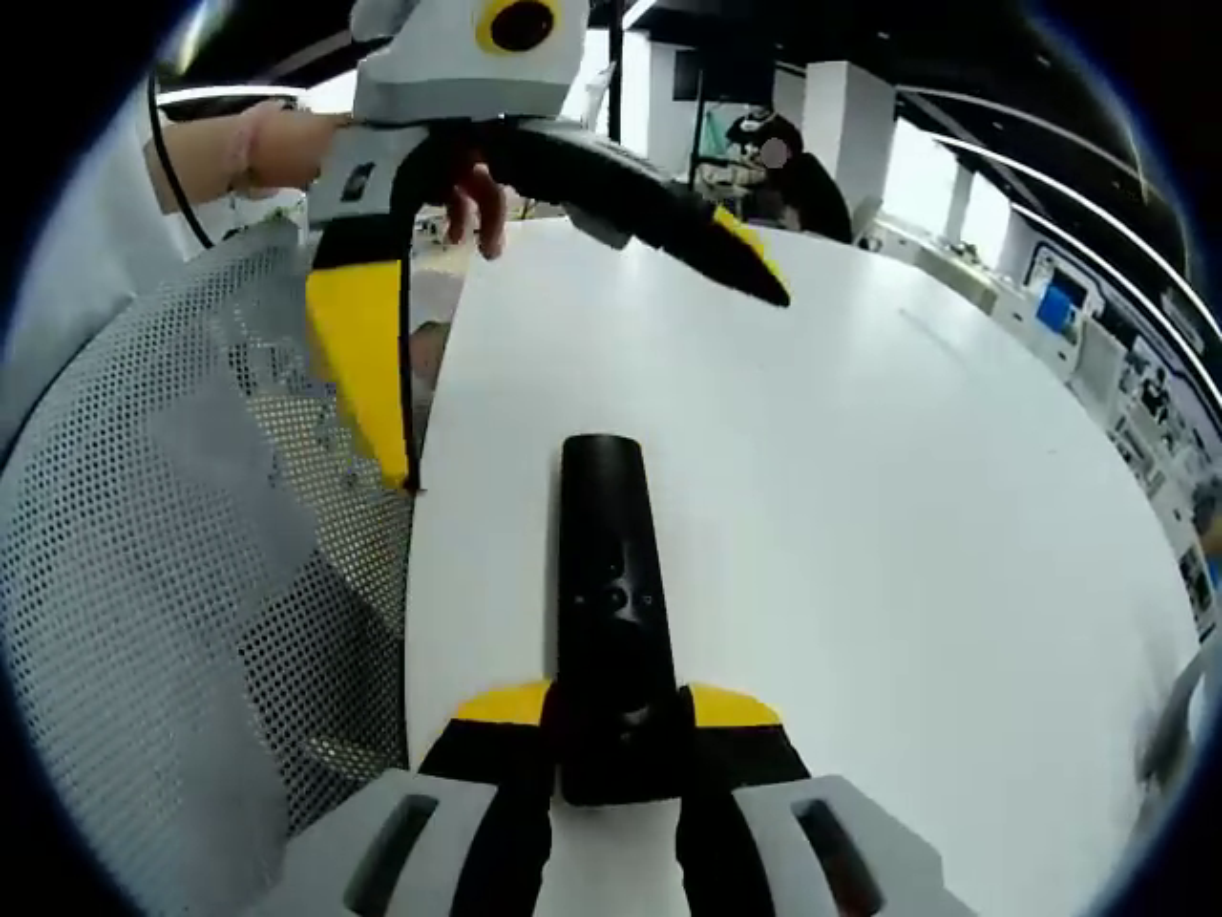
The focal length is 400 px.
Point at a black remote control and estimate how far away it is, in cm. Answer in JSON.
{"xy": [617, 692], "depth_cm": 10.7}
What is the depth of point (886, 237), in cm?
179.7
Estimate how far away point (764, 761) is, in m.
0.063
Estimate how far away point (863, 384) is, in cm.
26.5
